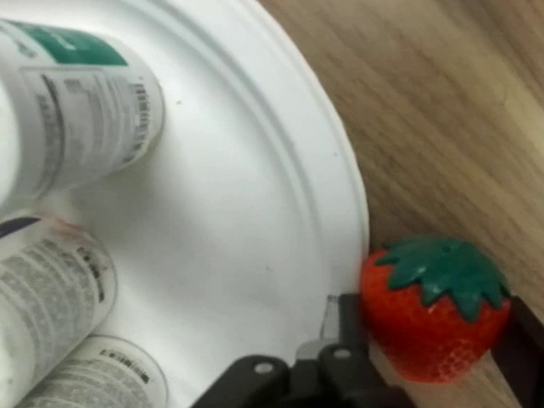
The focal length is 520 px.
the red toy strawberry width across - 0.042 metres
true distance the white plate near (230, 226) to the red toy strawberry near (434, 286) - 0.072 metres
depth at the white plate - 0.175 metres
